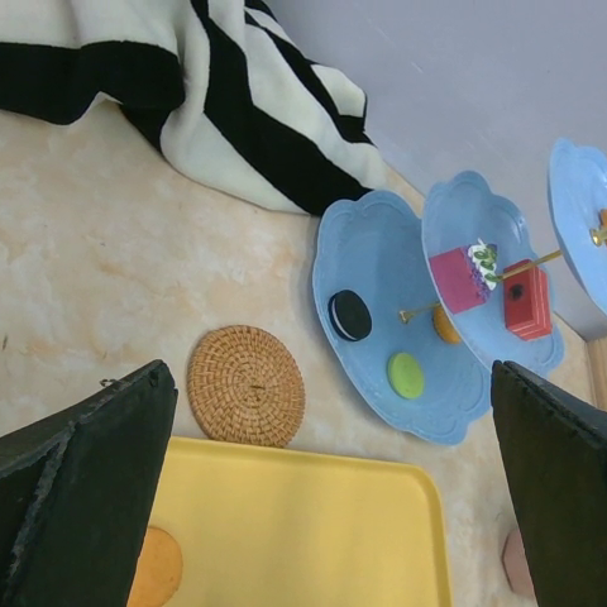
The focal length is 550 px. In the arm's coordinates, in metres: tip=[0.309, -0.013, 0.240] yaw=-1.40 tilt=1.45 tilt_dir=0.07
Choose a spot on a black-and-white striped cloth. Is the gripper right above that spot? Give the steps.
Black-and-white striped cloth: at (245, 113)
Going straight down, the gripper lands at: (70, 498)
Gap right in the image ≈ 0.045 m
Gap up in the image ≈ 0.291 m
Image right, in the arm's axes = (cos(yaw), sin(yaw)) = (cos(-1.40), sin(-1.40)) = (0.170, -0.985)
Image up, in the arm's axes = (-sin(yaw), cos(yaw)) = (0.985, 0.170)
Move = gap right × image right + gap up × image up = 0.045 × (0.170, -0.985) + 0.291 × (0.985, 0.170) = (0.294, 0.005) m
New position = tip + move = (0.309, -0.013) + (0.294, 0.005) = (0.603, -0.008) m
Length of the move = √(0.294² + 0.005²) = 0.294 m
Lined up (within 0.02 m)? 0.294 ≥ 0.02, so no
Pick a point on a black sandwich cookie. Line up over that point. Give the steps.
Black sandwich cookie: at (350, 315)
Going straight down, the gripper lands at: (70, 498)
Gap right in the image ≈ 0.194 m
Gap up in the image ≈ 0.181 m
Image right, in the arm's axes = (cos(yaw), sin(yaw)) = (cos(-1.40), sin(-1.40)) = (0.170, -0.985)
Image up, in the arm's axes = (-sin(yaw), cos(yaw)) = (0.985, 0.170)
Move = gap right × image right + gap up × image up = 0.194 × (0.170, -0.985) + 0.181 × (0.985, 0.170) = (0.211, -0.160) m
New position = tip + move = (0.309, -0.013) + (0.211, -0.160) = (0.520, -0.173) m
Length of the move = √(0.211² + (-0.160)²) = 0.265 m
Lined up to begin with (within 0.02 m)? 0.265 ≥ 0.02, so no
